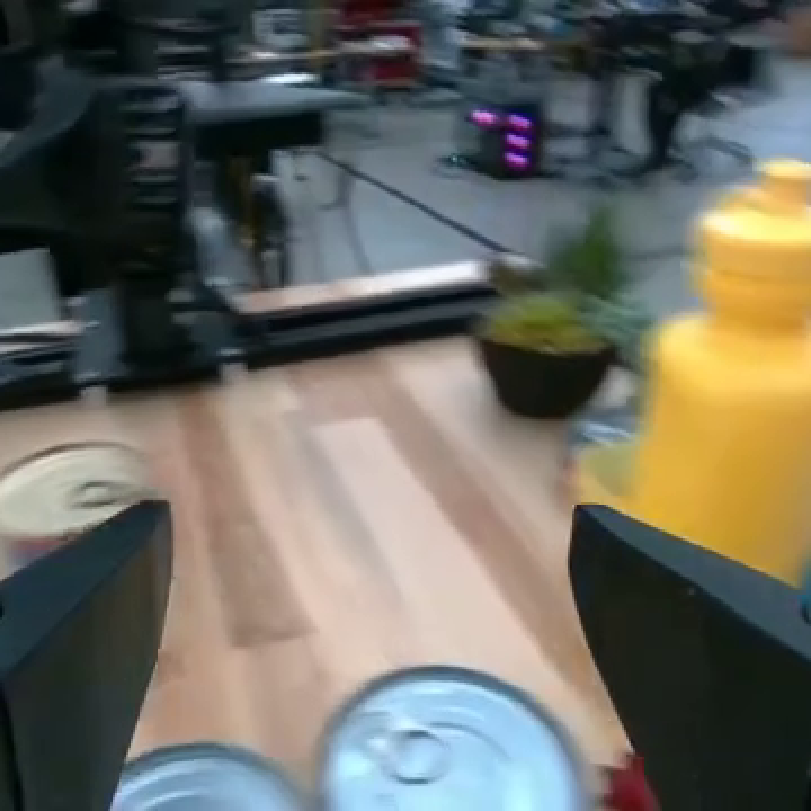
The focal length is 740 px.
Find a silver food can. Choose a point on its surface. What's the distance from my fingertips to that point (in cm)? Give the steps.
Where the fingertips would meet: pixel (374, 534), depth ~ 10.9 cm
Silver food can: pixel (444, 744), depth ~ 25.1 cm
Ahead = object depth - fingertip depth = 25.1 - 10.9 = 14.2 cm
Right of the fingertips ~ 3.8 cm
Down from the fingertips ~ 9.7 cm
Total distance = sqrt(ahead**2 + right**2 + down**2) = sqrt(14.2**2 + 3.8**2 + 9.7**2) = 17.6 cm
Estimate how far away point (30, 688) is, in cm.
6.3
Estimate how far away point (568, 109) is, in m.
4.766
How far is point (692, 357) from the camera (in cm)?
26.7
